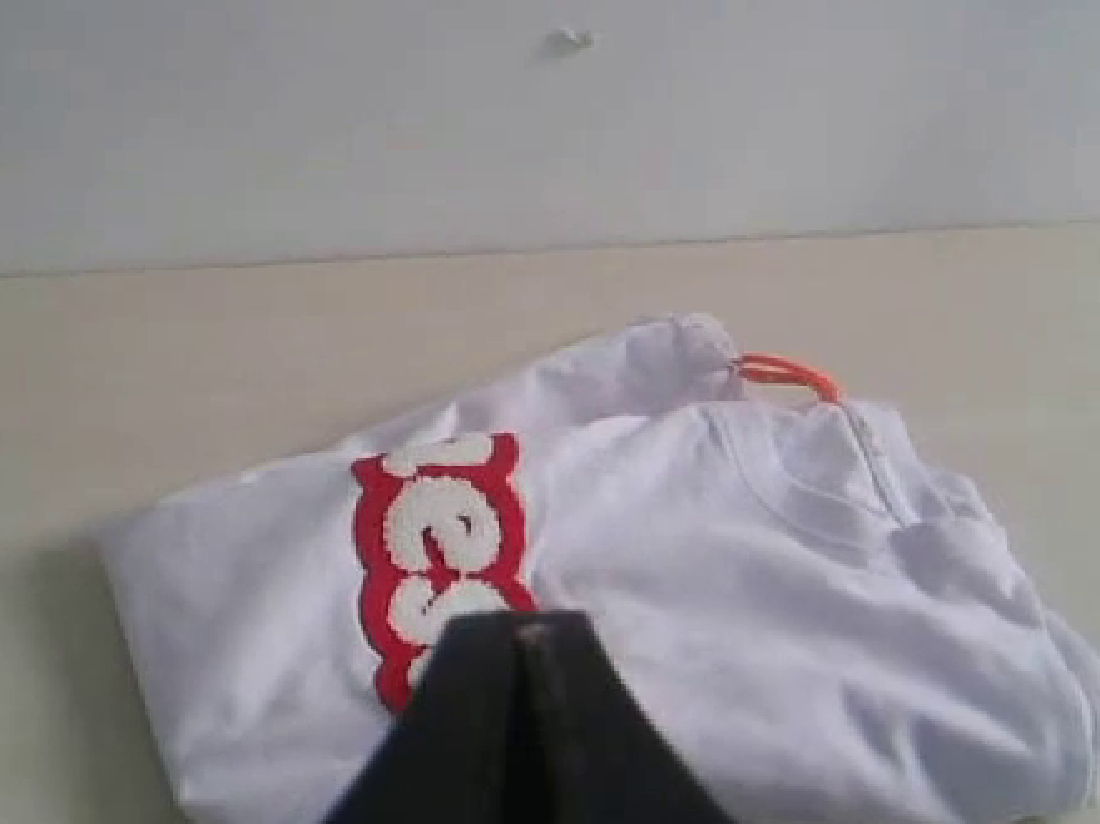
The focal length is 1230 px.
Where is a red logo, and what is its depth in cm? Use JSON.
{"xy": [442, 529], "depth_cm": 47.7}
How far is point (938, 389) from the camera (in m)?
0.617
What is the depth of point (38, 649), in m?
0.464
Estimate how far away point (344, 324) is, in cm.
63.5
